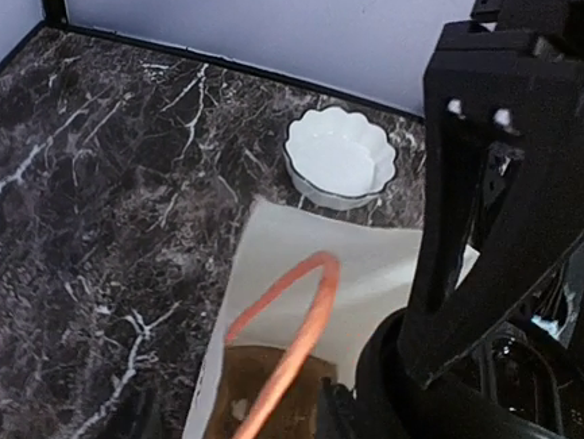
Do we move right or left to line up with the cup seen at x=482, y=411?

Right.

